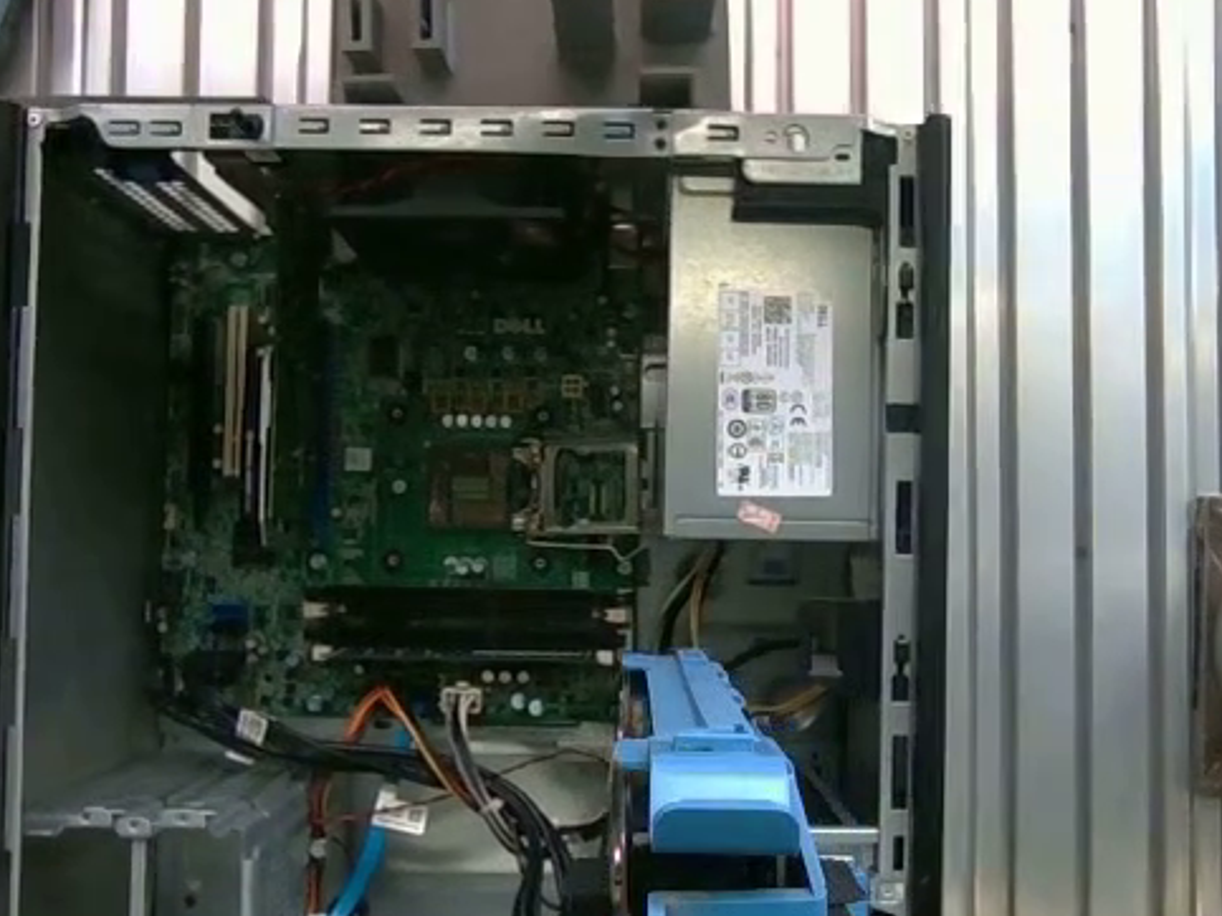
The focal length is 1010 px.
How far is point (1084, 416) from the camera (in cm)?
53.6
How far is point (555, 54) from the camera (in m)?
0.53
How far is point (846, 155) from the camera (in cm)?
36.3
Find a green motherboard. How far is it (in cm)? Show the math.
Location: (403, 484)
Opposite edges: (168, 473), (641, 494)
Apparent size = √((641 - 168)² + (494 - 473)²) = 473 px
Actual size ≈ 24.2 cm
Distance = focal length · actual size / apparent size = 1010 · 24.2 / 473 = 51.7 cm
